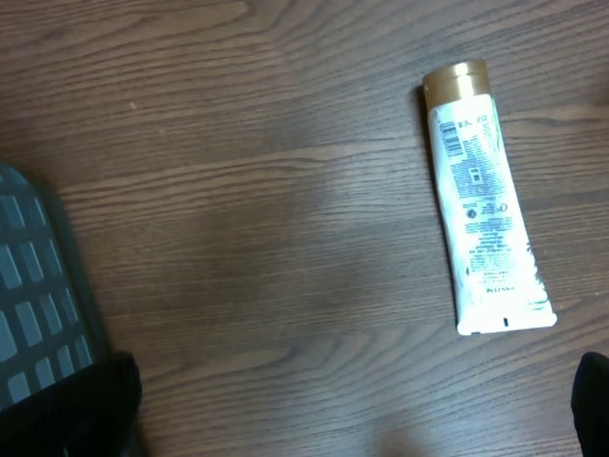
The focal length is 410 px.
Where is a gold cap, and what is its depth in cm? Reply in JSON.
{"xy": [456, 81], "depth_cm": 29.3}
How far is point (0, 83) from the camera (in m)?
0.326
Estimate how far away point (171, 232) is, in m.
0.340
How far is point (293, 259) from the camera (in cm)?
34.4
